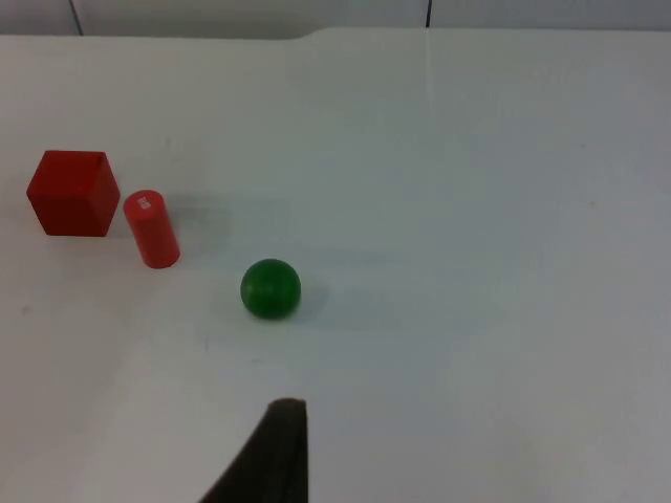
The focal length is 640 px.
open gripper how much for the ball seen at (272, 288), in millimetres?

42

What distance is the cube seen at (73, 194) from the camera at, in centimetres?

48.2

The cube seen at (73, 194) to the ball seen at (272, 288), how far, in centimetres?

17.1

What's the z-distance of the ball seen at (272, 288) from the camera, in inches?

17.5

